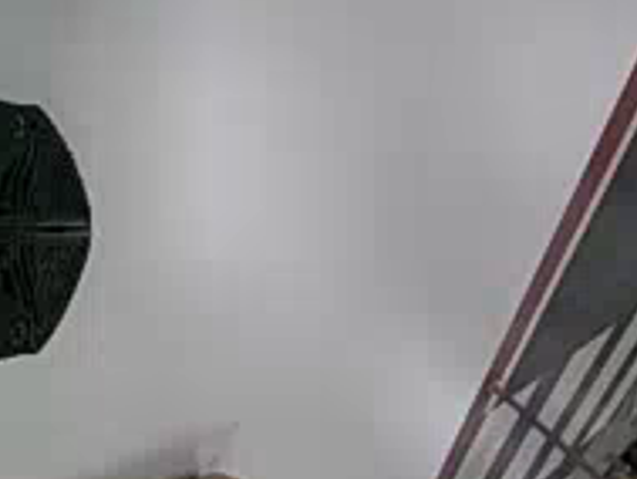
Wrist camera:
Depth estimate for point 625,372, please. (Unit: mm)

About 5799 millimeters.

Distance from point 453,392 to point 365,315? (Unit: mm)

About 251 millimeters.

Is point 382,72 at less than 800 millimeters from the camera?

Yes.

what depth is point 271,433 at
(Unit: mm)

About 462 millimeters.

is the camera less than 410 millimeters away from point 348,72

Yes.

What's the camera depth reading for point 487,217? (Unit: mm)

About 496 millimeters.

